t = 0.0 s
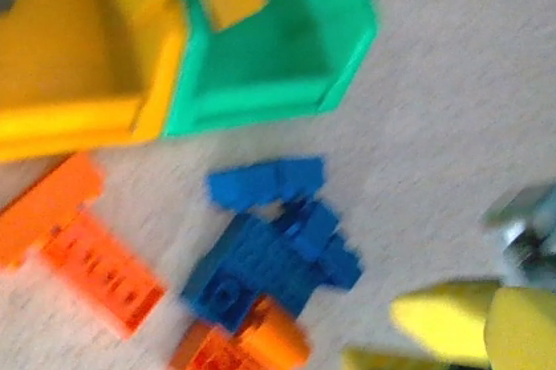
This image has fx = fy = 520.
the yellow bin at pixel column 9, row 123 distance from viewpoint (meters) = 0.221
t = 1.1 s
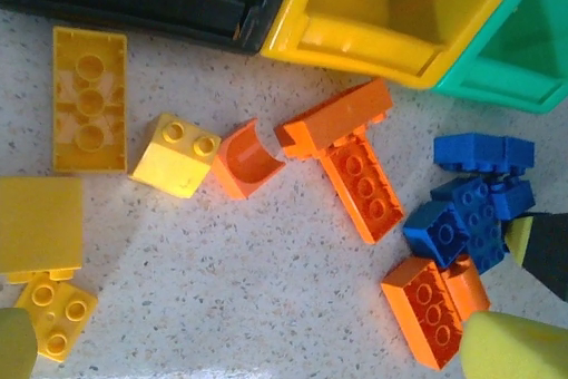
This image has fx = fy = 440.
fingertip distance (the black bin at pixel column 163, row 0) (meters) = 0.153
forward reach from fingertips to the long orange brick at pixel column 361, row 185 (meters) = 0.173
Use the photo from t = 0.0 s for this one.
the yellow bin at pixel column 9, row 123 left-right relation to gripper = left
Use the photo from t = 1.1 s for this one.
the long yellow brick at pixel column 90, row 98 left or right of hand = left
